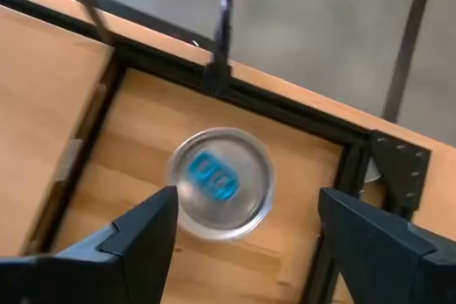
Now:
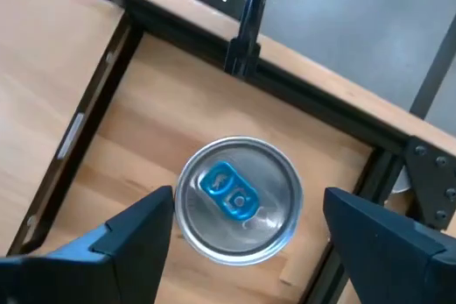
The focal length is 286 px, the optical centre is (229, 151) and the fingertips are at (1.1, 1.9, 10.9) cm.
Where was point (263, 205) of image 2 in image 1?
[242, 185]
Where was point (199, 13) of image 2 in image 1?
[177, 46]
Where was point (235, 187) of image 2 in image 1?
[218, 171]
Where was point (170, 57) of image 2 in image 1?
[153, 86]
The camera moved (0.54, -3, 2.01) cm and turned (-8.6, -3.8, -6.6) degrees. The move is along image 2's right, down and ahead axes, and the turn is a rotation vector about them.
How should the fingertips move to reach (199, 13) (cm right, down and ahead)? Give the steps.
Match in image 1: (177, 46)
Lens distortion: small
Corrected for the turn = (177, 46) rotated by (8.6, 3.8, 6.6) degrees = (209, -9)
Disparity in y = -9 − 13 = -22 px
Pixels from centre = -9 − 151 = -160 px
Depth = (focal length × move down − pixels from centre × move ahead) ÷ disparity = (286 × (-3) − (-160) × 2.01) ÷ (-22) = (-858 − (-321.6)) ÷ (-22) = -536.4 ÷ (-22) = 24.4 cm
Right of the camera = (x − centre x) × depth ÷ focal length = (199 − 229) × 24.4 ÷ 286 = -2.6 cm
Down from the camera = (y − centre y) × depth ÷ focal length = (13 − 151) × 24.4 ÷ 286 = -11.8 cm
Offset = (right, down, depth) − fingertips = (-2.6, -11.8, 24.4) − (1.1, 1.9, 10.9) = (-3.7, -13.7, 13.5) cm
Would the fingertips close on that exact spot? no
